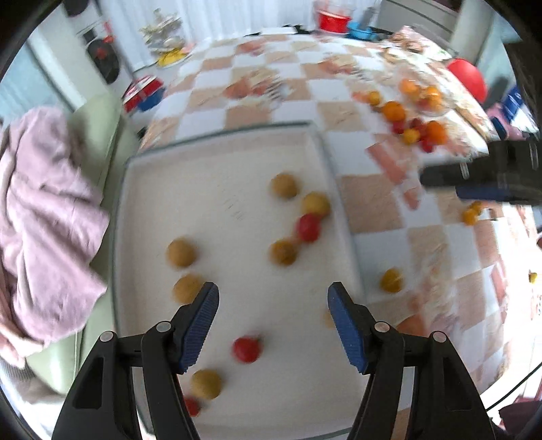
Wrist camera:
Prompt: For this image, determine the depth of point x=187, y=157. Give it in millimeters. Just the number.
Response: 207

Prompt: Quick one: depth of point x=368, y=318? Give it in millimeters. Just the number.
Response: 79

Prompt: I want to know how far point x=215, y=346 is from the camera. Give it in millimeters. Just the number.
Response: 156

